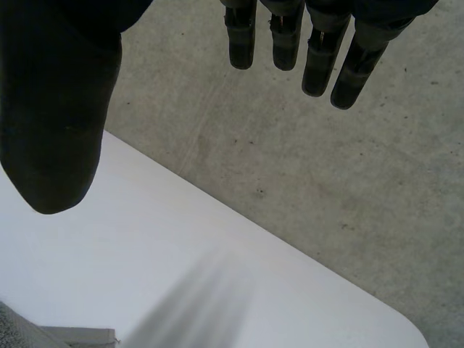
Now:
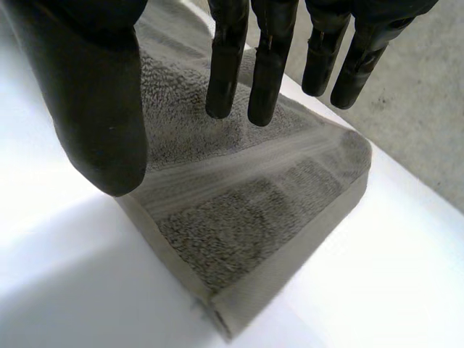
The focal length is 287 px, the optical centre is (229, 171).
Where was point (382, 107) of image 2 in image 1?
[261, 196]
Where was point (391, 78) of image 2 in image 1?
[263, 172]
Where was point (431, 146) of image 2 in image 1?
[305, 224]
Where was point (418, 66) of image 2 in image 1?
[280, 161]
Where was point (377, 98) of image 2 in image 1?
[255, 188]
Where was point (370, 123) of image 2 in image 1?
[255, 210]
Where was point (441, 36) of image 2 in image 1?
[290, 138]
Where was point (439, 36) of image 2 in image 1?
[289, 138]
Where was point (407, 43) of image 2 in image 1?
[267, 144]
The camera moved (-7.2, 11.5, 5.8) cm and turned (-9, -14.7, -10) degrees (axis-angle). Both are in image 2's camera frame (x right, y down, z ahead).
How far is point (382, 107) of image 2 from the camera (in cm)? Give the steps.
Match in image 1: (261, 196)
Lens distortion: small
Without the rotation = (261, 196) rotated by (9, 14.7, 10) degrees = (338, 163)
Shift in y = 163 − 107 = 56 px
Pixels from centre = 163 − 171 = -8 px
Depth = (focal length × move down − pixels from centre × move ahead) ÷ shift = (287 × 11.5 − (-8) × 5.8) ÷ 56 = (3300.5 − (-46.4)) ÷ 56 = 3346.9 ÷ 56 = 59.8 cm
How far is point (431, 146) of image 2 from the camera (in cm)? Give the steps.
Match in image 1: (305, 224)
Lens distortion: small
Without the rotation = (305, 224) rotated by (9, 14.7, 10) degrees = (381, 202)
Shift in y = 202 − 146 = 56 px
Pixels from centre = 202 − 171 = 31 px
Depth = (focal length × move down − pixels from centre × move ahead) ÷ shift = (287 × 11.5 − 31 × 5.8) ÷ 56 = (3300.5 − 179.8) ÷ 56 = 3120.7 ÷ 56 = 55.7 cm
